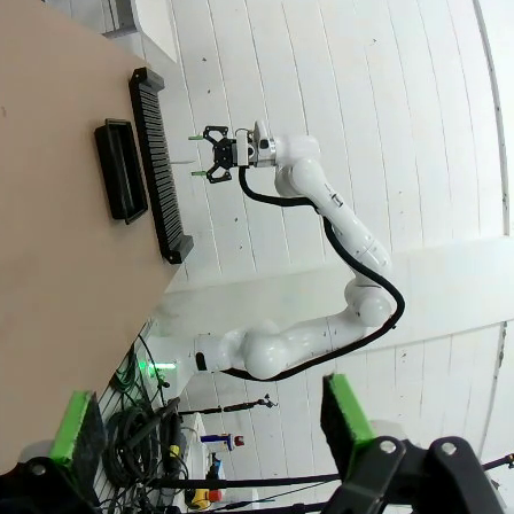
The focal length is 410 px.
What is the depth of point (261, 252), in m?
2.164
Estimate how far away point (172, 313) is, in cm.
228.8
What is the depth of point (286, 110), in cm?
194.8
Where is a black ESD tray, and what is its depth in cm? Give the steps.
Location: (114, 137)
Endpoints: (111, 120), (131, 221)
Size in pixels = √((131 − 111)² + (221 − 120)²) = 103 px
Actual size ≈ 19.0 cm
Distance = focal length × actual size ÷ size in pixels = 410 × 19.0 ÷ 103 = 75.6 cm
